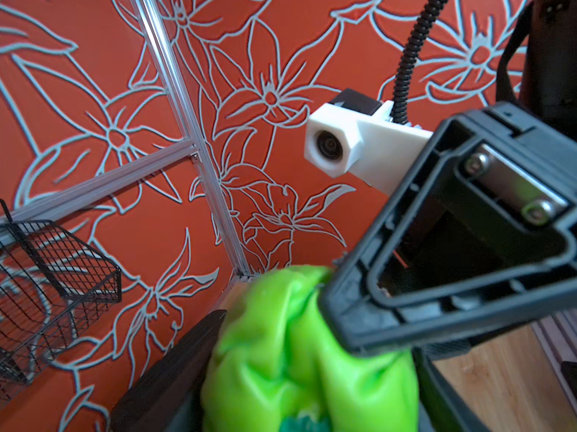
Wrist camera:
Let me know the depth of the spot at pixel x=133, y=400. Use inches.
~18.6 inches
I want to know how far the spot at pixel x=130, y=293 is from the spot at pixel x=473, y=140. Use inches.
~24.6 inches
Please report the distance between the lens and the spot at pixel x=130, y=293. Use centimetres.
~54.4 centimetres
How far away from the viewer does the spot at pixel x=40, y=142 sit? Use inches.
~16.3 inches
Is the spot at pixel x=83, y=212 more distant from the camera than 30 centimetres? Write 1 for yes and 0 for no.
1
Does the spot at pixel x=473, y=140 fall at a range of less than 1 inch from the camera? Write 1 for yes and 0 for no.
0
